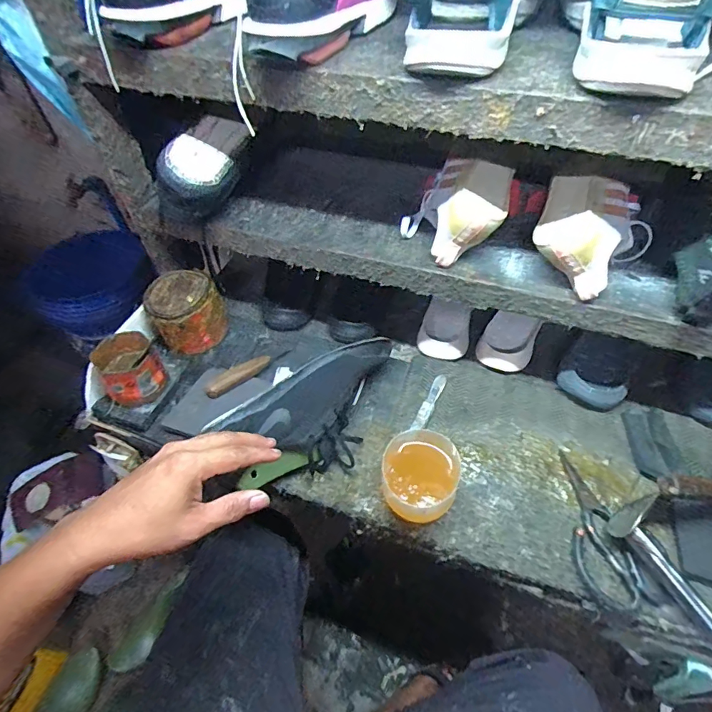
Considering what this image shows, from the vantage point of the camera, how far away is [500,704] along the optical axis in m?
0.510

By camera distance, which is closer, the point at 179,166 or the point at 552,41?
the point at 552,41

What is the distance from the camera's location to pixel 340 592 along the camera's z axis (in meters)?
1.021

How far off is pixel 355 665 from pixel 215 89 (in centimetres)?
107.3

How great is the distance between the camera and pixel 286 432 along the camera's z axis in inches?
21.27

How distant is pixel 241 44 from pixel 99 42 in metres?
0.170

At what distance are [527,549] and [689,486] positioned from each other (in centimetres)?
17.9

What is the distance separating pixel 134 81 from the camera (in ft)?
1.562

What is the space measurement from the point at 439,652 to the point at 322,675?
0.840ft

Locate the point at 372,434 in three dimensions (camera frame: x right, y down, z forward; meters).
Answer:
(0.023, 0.110, 0.614)

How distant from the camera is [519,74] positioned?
1.230ft

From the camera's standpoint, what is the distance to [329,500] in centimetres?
55.8

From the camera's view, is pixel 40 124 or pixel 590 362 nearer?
pixel 590 362

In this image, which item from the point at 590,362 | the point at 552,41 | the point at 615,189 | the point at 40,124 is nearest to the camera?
the point at 552,41

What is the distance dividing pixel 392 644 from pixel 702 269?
933mm

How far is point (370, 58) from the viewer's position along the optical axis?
16.29 inches

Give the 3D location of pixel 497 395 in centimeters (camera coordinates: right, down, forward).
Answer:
(20.4, 5.7, 63.2)

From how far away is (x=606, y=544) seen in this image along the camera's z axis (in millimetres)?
500

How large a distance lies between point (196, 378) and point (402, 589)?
69.6 centimetres

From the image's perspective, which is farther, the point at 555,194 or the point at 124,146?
the point at 124,146

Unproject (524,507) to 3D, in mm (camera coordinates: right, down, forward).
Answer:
(204, 184, 531)

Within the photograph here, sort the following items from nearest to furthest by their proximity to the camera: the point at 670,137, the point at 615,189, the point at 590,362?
the point at 670,137
the point at 615,189
the point at 590,362

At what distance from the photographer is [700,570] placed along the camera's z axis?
1.571 ft
